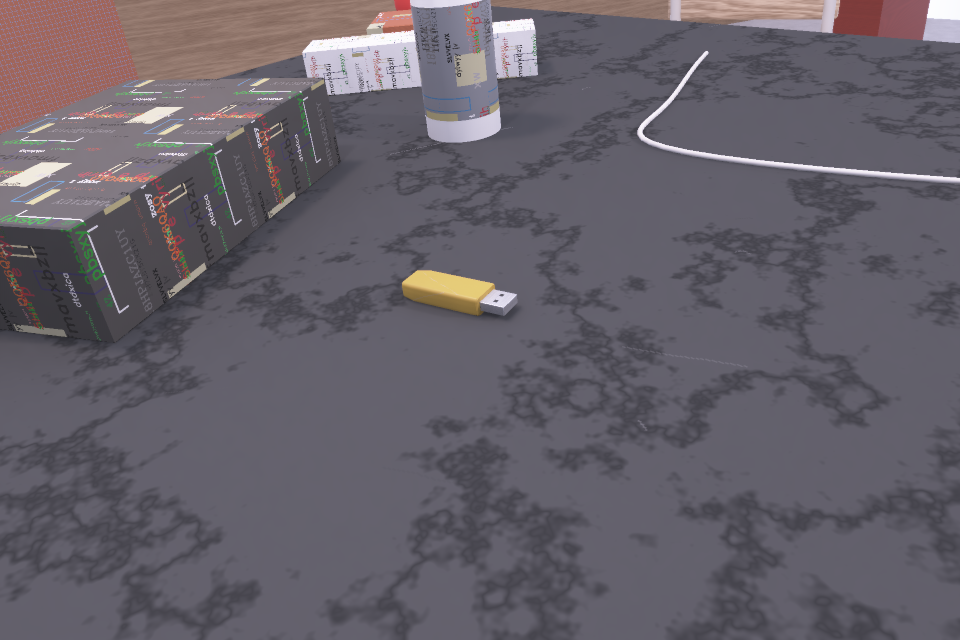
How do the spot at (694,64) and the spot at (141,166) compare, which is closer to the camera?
the spot at (141,166)
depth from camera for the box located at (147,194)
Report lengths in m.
around 0.358 m
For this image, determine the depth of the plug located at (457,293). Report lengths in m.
around 0.337 m
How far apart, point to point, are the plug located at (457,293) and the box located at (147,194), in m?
around 0.152 m
